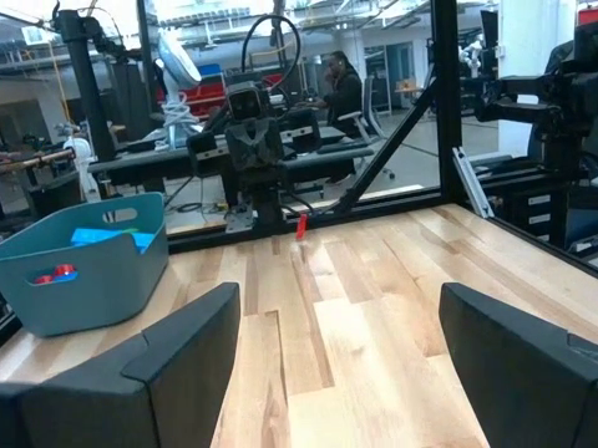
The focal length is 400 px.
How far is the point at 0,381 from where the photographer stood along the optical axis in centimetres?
44.8

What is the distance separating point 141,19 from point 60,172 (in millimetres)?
4158

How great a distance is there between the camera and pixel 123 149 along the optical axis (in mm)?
1299

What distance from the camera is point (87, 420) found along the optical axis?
4.6cm

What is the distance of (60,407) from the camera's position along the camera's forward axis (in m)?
0.041

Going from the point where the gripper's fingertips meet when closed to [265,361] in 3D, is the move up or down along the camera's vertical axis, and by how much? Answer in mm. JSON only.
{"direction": "down", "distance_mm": 120}

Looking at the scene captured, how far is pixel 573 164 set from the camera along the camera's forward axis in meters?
0.793

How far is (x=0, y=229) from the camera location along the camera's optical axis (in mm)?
4143

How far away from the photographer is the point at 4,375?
0.461 meters

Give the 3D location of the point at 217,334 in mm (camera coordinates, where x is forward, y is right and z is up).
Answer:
(87, -18, -24)

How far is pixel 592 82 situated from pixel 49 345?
35.77 inches

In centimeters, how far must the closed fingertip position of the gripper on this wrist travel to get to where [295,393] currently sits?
28.1

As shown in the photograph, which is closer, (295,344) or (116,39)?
(295,344)

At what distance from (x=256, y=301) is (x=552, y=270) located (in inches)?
14.70

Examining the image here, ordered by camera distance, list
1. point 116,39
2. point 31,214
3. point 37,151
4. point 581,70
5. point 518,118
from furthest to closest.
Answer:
point 37,151, point 31,214, point 116,39, point 518,118, point 581,70

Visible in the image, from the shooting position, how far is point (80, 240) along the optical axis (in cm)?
63.4

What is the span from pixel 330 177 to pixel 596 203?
88.4 cm

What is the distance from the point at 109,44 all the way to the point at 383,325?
1173mm

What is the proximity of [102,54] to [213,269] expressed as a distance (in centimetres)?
89.7

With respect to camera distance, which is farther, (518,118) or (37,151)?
(37,151)

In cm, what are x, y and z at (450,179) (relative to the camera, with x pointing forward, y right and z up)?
(78.3, 29.6, 8.6)

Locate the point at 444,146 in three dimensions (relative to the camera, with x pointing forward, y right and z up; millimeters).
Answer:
(765, 277, 148)

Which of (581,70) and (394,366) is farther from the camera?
(581,70)

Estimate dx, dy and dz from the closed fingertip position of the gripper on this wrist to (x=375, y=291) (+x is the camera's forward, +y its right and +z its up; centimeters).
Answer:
(39.7, 8.5, -6.6)

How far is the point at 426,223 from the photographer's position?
71.2 cm

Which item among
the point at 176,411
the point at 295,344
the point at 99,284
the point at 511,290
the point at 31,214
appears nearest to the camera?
the point at 176,411

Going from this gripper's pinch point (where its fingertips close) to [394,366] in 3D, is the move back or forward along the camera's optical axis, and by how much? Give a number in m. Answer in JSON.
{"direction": "forward", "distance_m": 0.260}
